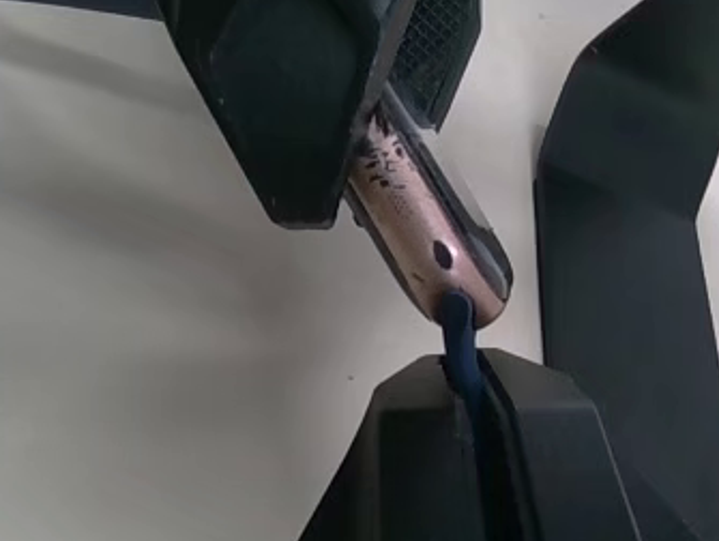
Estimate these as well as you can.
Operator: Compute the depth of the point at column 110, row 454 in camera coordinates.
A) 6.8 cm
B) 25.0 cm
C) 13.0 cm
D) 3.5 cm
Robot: C
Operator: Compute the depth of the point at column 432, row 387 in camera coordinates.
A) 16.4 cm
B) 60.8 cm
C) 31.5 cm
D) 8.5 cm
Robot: D
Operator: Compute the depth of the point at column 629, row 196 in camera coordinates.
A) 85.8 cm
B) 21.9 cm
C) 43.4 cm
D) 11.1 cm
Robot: B
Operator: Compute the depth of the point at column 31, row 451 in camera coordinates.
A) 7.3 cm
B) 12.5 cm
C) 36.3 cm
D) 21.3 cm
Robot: B
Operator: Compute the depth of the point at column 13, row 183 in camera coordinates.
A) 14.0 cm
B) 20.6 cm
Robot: A
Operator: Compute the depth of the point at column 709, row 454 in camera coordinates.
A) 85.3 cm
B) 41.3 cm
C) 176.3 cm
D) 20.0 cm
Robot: D
